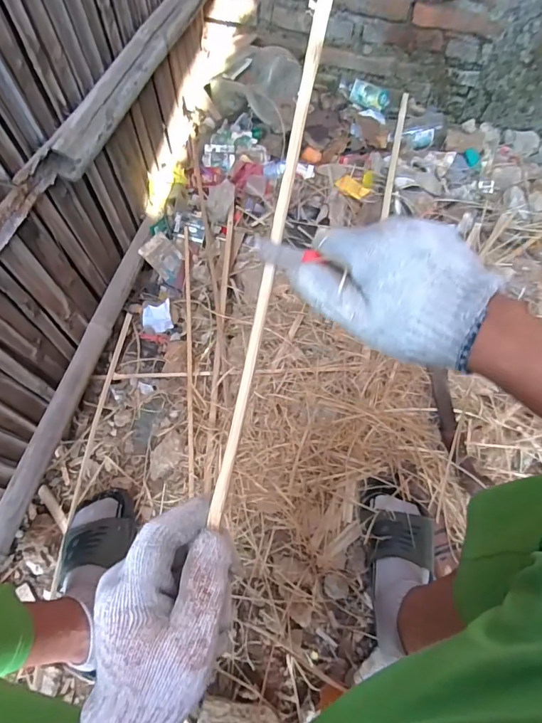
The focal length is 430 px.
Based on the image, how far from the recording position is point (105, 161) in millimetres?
826

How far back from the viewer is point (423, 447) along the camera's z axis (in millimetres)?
790

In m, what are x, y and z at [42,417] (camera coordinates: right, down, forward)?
(-0.404, 0.099, 0.768)

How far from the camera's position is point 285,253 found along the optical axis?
1.054 feet

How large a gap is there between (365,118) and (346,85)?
0.346 ft

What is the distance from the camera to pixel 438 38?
3.489 ft

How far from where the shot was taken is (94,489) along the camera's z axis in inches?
32.17

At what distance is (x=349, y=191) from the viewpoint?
1064 millimetres

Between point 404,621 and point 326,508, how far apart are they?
0.696 ft

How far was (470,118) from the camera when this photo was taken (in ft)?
3.89

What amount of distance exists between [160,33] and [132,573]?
93.0cm

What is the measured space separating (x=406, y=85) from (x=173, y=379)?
1004 millimetres

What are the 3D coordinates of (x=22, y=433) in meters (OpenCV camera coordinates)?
(-0.430, 0.124, 0.752)

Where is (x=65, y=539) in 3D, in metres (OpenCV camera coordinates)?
(-0.352, 0.304, 0.745)

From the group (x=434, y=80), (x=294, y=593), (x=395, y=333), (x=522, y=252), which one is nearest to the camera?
(x=395, y=333)

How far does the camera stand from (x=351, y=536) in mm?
755

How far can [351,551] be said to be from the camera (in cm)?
74.8

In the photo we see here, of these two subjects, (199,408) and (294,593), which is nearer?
(294,593)

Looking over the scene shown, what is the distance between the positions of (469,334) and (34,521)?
0.81 metres

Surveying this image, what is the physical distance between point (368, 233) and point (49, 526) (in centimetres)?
76.4

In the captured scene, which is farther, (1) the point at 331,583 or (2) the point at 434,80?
(2) the point at 434,80

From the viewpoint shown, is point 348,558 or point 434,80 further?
point 434,80

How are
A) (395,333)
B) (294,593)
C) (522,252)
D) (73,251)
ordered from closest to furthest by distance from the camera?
(395,333) < (294,593) < (73,251) < (522,252)
